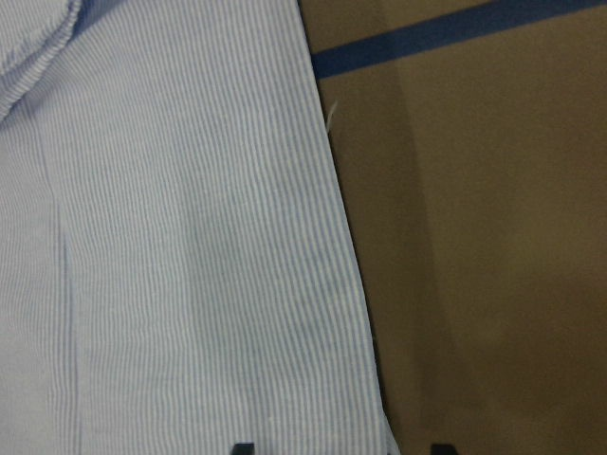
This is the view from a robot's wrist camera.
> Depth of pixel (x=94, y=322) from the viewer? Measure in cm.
About 21.4 centimetres.
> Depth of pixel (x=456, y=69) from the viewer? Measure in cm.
About 14.6 centimetres.
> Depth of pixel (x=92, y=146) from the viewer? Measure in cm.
About 20.7 centimetres.
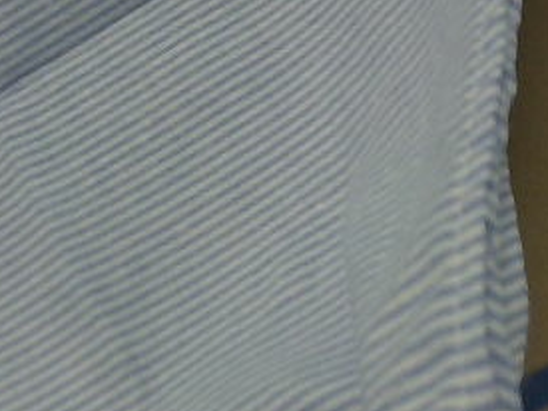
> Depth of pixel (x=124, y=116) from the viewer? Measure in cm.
About 21.6 centimetres.
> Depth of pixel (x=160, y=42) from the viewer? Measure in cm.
About 21.3 centimetres.
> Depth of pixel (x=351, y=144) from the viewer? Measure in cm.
About 20.9 centimetres.
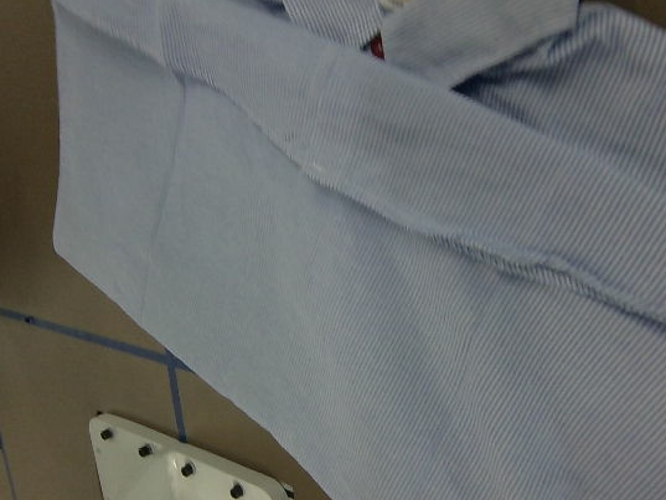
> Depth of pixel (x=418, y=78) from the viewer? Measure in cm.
About 29.3 centimetres.
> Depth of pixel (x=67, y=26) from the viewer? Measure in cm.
About 44.5 centimetres.
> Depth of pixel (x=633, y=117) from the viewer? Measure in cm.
About 25.9 centimetres.
